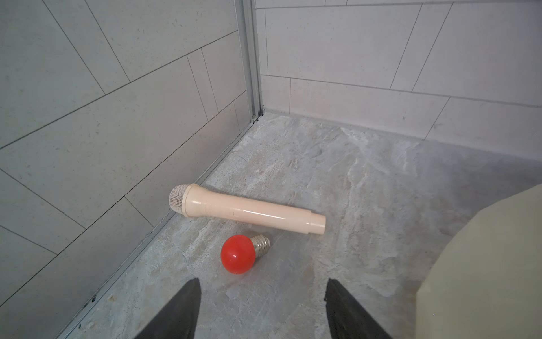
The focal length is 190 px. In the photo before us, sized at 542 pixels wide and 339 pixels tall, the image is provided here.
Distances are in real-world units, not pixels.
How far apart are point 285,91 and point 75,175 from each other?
0.428 m

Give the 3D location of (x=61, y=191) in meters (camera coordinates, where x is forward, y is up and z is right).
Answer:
(0.209, -0.014, -0.223)

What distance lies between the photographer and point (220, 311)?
0.708 feet

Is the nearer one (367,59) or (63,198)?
(63,198)

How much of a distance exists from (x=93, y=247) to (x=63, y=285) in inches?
1.97

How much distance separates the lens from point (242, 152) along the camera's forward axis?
0.395 metres

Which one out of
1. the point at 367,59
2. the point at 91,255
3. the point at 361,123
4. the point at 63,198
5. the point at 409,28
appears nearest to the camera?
the point at 63,198

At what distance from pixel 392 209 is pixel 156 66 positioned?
0.388m

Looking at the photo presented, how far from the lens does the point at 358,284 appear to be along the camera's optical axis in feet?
0.739

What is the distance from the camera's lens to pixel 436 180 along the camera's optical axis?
1.008ft

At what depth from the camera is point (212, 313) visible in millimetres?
216

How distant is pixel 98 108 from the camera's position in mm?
217

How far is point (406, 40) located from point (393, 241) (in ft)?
1.056

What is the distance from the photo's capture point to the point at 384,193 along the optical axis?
301 millimetres

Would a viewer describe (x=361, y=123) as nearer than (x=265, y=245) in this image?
No

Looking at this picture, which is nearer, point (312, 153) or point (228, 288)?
point (228, 288)

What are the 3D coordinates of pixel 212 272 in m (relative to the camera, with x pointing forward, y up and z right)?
(0.245, -0.114, -0.066)

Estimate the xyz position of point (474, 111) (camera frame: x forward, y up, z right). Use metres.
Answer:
(0.339, 0.112, 0.380)

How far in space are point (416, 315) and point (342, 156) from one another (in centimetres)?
23.7

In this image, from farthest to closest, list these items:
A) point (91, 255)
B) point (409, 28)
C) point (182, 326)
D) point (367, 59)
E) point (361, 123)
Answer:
point (361, 123) > point (367, 59) > point (409, 28) > point (91, 255) > point (182, 326)

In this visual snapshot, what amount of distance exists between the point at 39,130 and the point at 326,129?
0.434 m

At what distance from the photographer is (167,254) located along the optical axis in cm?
26.8

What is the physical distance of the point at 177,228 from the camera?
0.975ft
